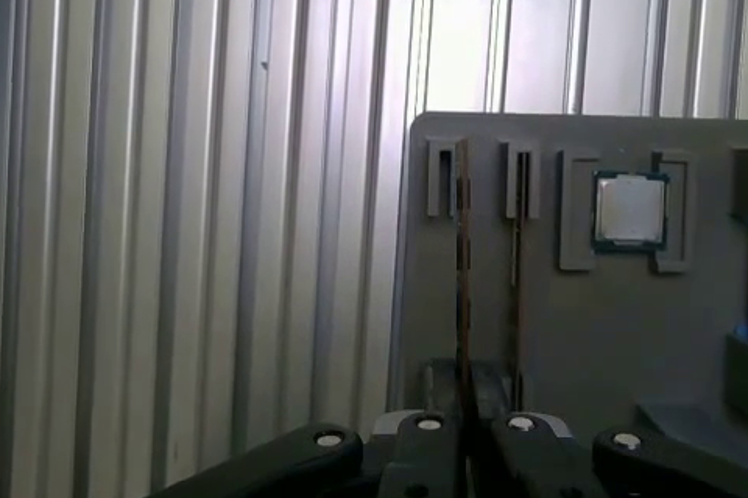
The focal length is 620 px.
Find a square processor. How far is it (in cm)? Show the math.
Pixel: (628, 217)
Edge pixels: (629, 250), (631, 172)
Size in the image = sqrt((631 - 629)^2 + (250 - 172)^2) = 78 px
Physical size ≈ 3.7 cm
Depth = focal length * physical size / size in the image = 620 * 3.7 / 78 = 29.4 cm
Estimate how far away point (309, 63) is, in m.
0.304
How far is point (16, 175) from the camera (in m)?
0.305
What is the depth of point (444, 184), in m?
0.293
